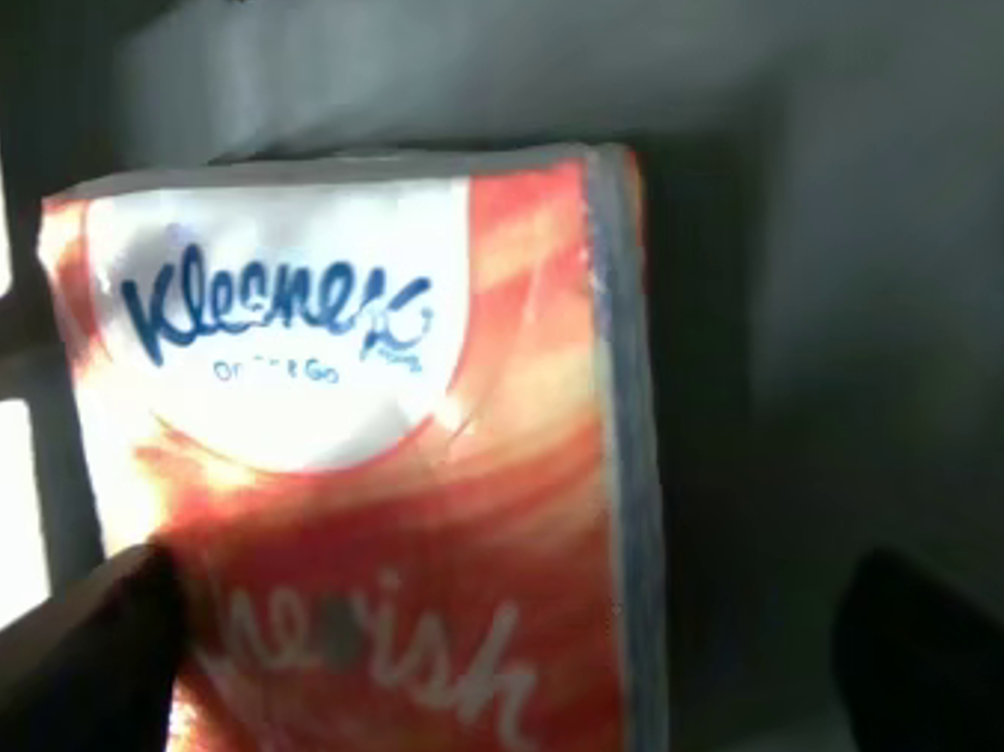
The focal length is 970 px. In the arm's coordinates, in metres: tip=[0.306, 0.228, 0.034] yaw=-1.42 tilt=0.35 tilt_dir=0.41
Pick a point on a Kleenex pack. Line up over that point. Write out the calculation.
Kleenex pack: pixel (375, 465)
Going straight down, the gripper lands at: (490, 601)
Error right in the image: about -0.008 m
Error up in the image: about 0.019 m
Image right, in the arm's axes = (cos(yaw), sin(yaw)) = (cos(-1.42), sin(-1.42)) = (0.150, -0.989)
Image up, in the arm's axes = (-sin(yaw), cos(yaw)) = (0.989, 0.150)
Move = error right * image right + error up * image up = -0.008 * (0.150, -0.989) + 0.019 * (0.989, 0.150) = (0.018, 0.011) m
New position = tip + move = (0.306, 0.228) + (0.018, 0.011) = (0.324, 0.239) m
Length of the move = sqrt(0.018^2 + 0.011^2) = 0.021 m
Lined up already (within 0.02 m)? 0.021 >= 0.02, so no
